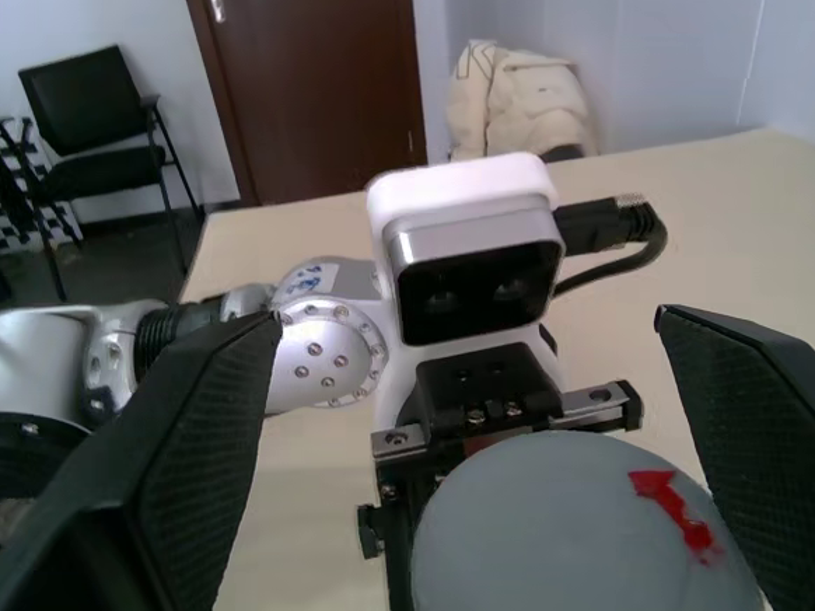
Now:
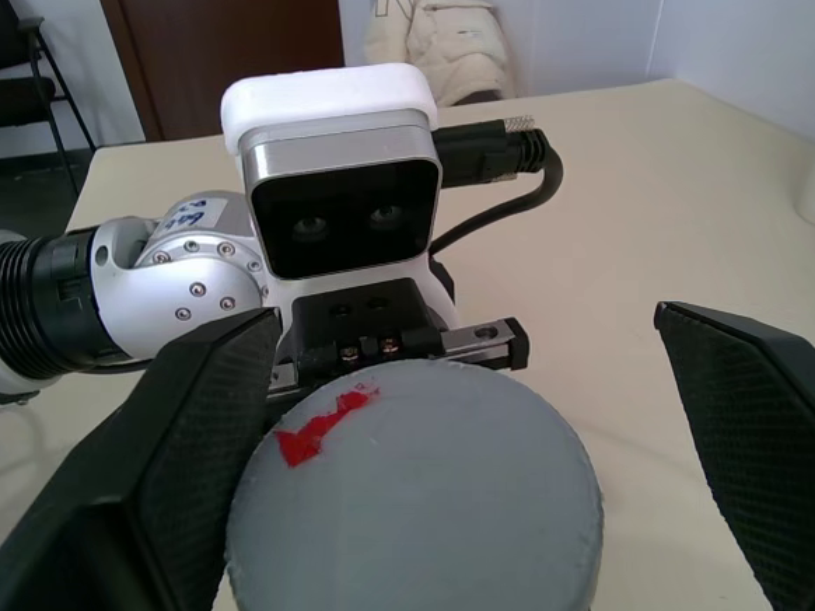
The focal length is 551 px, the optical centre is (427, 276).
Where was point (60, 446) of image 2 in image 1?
hidden
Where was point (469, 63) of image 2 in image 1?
[550, 119]
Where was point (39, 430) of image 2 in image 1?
hidden
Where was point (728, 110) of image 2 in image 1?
out of view
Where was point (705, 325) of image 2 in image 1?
on the gripper
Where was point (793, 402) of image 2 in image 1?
on the gripper
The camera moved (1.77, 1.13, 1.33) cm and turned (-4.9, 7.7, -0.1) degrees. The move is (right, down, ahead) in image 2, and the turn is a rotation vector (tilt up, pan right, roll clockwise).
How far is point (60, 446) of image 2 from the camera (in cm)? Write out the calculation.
Match in image 1: hidden, so can't triangulate
Depth by eye ≈ 31.0 cm
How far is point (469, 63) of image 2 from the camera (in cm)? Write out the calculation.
Match in image 1: (550, 119)
Lens distortion: small
Without the rotation = (550, 119) rotated by (4.9, -7.7, 0.1) degrees = (477, 71)
Shift in x = 477 - 469 = 8 px, too small to triangulate
Depth by eye ≈ 113.7 cm
